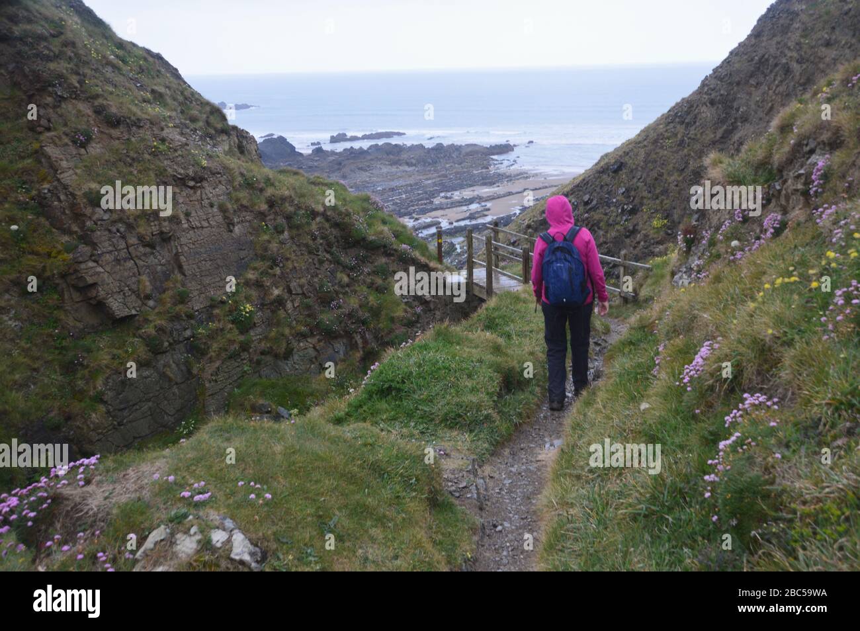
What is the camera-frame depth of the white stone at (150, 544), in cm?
422.1
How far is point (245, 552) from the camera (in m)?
4.254
